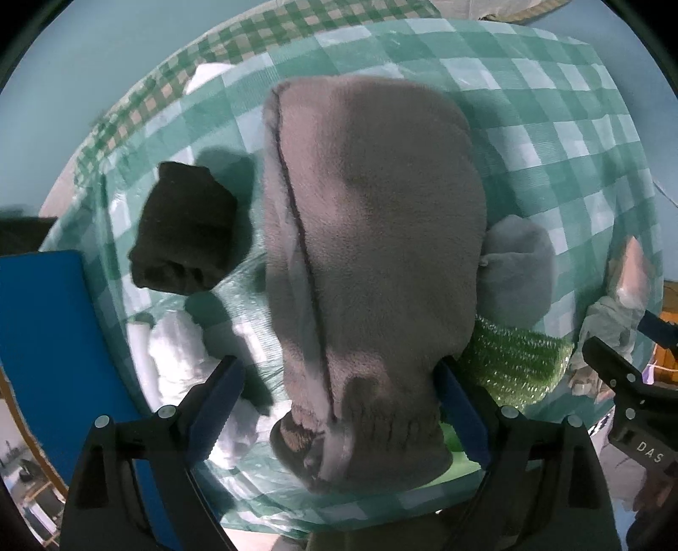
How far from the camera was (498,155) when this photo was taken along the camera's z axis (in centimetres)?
11.7

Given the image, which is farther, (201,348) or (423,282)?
(201,348)

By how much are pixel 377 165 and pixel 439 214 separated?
0.097 ft

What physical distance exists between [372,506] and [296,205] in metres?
0.229

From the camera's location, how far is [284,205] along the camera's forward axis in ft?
0.303

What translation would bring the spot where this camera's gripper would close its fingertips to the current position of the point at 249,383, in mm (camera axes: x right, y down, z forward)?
(-54, 26, 16)

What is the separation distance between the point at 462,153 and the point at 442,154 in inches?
0.49

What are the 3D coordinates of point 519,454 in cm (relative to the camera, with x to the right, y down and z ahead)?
(4.8, 4.5, 4.5)

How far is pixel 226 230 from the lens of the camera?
12.0 cm

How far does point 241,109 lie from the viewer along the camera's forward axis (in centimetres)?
12.2

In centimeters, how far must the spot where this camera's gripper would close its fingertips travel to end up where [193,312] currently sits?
9.1

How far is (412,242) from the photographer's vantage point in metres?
0.090

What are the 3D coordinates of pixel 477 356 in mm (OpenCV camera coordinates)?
(62, 31, 100)

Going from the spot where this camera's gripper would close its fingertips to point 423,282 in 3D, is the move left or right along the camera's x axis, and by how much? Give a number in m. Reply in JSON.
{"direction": "right", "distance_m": 0.031}

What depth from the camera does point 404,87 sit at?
0.089m

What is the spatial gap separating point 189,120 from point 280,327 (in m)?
0.147

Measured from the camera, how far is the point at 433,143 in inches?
3.57

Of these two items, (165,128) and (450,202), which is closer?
(450,202)

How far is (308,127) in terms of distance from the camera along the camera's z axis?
8.9 cm

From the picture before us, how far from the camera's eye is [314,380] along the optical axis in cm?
8.8

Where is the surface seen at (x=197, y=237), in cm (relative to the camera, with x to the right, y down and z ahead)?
(-6.3, -2.2, 10.4)

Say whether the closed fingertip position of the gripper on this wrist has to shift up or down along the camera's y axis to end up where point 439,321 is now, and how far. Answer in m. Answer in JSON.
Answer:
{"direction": "up", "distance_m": 0.021}

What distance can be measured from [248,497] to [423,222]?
0.248 meters

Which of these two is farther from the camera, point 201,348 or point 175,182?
point 201,348

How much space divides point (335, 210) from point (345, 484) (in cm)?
10.5
